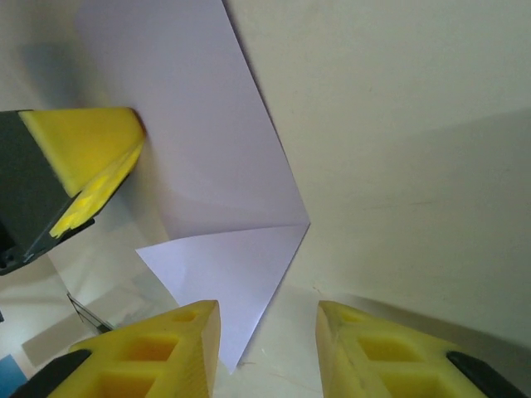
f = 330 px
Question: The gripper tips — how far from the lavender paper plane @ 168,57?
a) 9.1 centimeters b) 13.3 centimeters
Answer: a)

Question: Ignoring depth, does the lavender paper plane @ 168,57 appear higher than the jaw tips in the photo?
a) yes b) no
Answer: a)

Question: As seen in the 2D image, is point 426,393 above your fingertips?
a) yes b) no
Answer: b)

